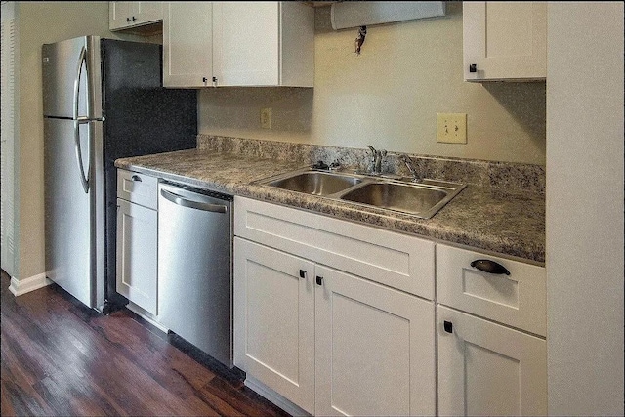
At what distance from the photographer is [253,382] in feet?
5.17

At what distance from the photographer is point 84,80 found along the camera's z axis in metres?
1.89

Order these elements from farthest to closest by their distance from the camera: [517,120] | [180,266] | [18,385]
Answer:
[180,266] → [517,120] → [18,385]

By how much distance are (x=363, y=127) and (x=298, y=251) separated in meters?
0.65

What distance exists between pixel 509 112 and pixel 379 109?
466 mm

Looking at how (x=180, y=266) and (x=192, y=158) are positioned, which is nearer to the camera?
(x=180, y=266)

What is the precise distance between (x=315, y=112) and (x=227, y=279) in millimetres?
786

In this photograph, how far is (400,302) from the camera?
1.11 meters

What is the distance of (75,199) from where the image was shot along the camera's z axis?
2.03 metres

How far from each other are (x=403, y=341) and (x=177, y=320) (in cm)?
102

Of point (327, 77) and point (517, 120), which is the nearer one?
point (517, 120)

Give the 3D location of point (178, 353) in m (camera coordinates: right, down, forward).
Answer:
(-0.53, 0.57, 1.80)

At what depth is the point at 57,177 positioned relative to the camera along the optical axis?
2.02m

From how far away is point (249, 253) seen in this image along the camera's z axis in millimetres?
1470

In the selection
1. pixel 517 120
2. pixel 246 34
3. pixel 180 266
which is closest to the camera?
pixel 246 34

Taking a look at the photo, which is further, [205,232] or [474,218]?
[205,232]

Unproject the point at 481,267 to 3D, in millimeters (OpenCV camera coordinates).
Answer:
(357, 124, 954)

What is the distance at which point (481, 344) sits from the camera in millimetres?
980

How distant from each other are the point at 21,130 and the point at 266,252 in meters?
0.72

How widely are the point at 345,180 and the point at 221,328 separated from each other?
693mm

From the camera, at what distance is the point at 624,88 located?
0.59 m

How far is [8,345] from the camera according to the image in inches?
15.9

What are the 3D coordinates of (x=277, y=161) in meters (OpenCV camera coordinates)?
(-0.15, -0.21, 2.00)
